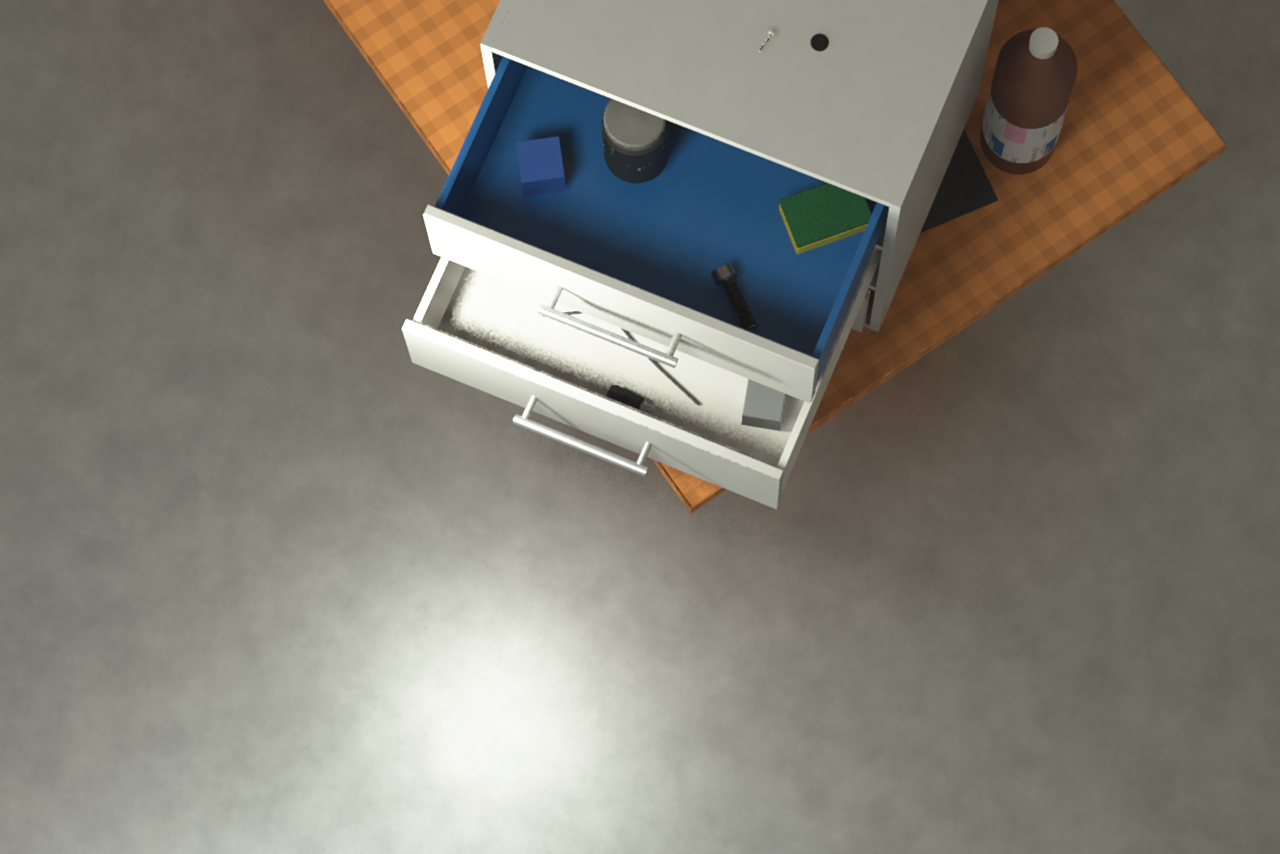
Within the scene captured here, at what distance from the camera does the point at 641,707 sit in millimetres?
4480

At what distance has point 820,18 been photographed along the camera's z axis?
3.474 metres

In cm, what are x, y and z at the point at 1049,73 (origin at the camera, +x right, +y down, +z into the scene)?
(44.1, -38.0, 364.3)

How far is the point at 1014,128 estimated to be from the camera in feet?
12.333

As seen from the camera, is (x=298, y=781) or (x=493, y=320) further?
(x=298, y=781)

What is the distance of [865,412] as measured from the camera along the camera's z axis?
4577 mm

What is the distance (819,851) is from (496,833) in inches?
16.68

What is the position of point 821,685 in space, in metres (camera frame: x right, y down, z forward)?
(0.240, 0.342, 4.483)

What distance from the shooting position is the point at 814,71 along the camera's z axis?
136.21 inches

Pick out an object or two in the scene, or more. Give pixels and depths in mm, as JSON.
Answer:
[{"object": "block", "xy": [541, 166], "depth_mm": 3542}, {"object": "plug", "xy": [629, 399], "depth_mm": 3662}]

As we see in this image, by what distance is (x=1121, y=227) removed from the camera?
182.53 inches

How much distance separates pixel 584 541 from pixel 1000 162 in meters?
0.939

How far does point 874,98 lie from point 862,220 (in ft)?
0.486

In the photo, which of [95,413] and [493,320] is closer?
[493,320]

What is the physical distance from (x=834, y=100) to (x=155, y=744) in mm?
1526

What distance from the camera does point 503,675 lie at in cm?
449.4

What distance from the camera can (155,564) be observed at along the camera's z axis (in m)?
4.541

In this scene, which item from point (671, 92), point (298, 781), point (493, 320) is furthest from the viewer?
point (298, 781)
